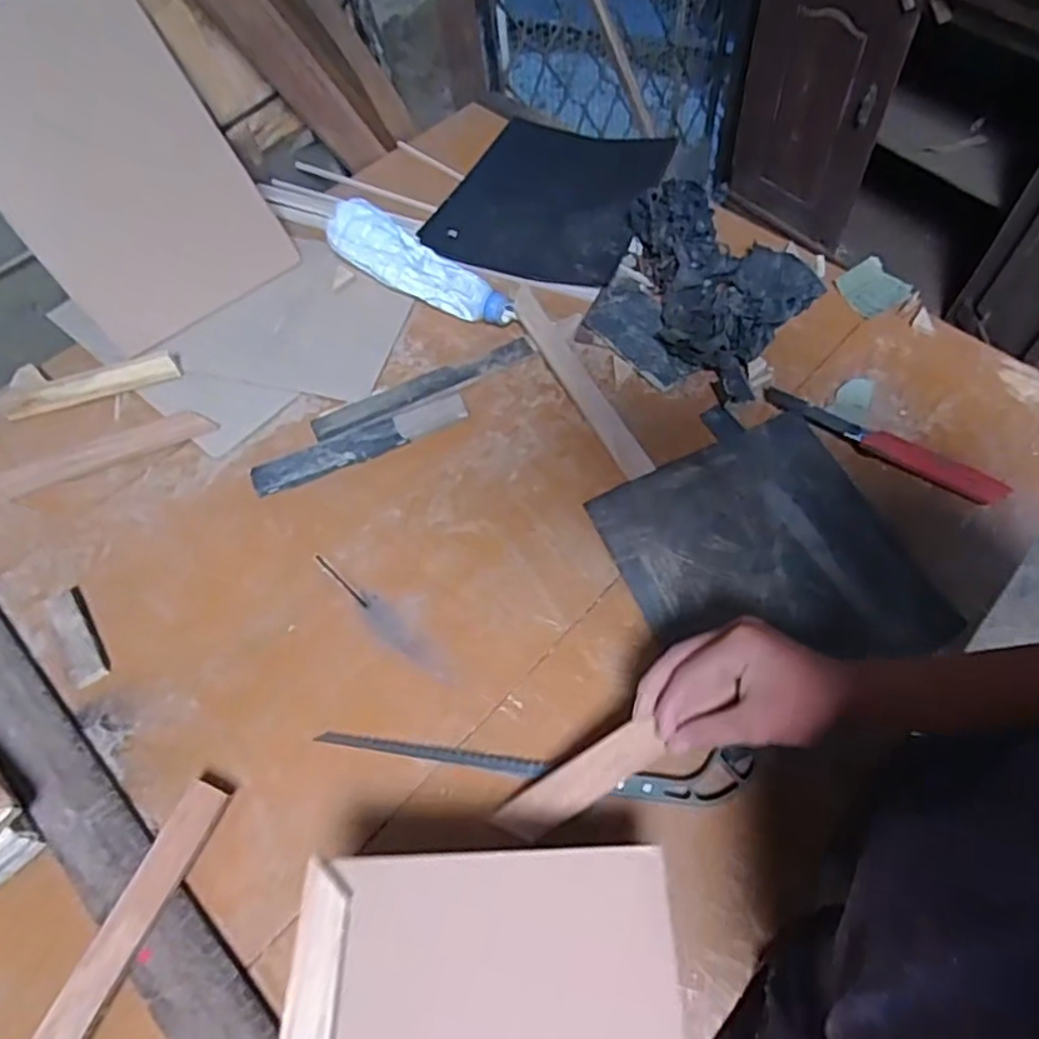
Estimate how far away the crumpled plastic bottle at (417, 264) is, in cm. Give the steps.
Opposite edges: (331, 214), (506, 325)
Actual span parallel to the image plane ≈ 21.8 cm
Span in pixels = √((506 − 331)² + (325 − 214)²) = 207 px
Focal length ≈ 730 px
Distance = focal length × actual span ÷ span in pixels = 730 × 21.8 ÷ 207 = 76.9 cm
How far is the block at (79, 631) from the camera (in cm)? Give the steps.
Opposite edges: (59, 593), (96, 684)
Actual span parallel to the image plane ≈ 8.0 cm
Span in pixels = √((96 − 59)² + (684 − 593)²) = 98 px
Distance = focal length × actual span ÷ span in pixels = 730 × 8.0 ÷ 98 = 59.6 cm
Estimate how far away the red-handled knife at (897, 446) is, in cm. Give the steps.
Opposite edges: (763, 394), (1003, 498)
Actual span parallel to the image plane ≈ 24.6 cm
Span in pixels = √((1003 − 763)² + (498 − 394)²) = 262 px
Distance = focal length × actual span ÷ span in pixels = 730 × 24.6 ÷ 262 = 68.5 cm
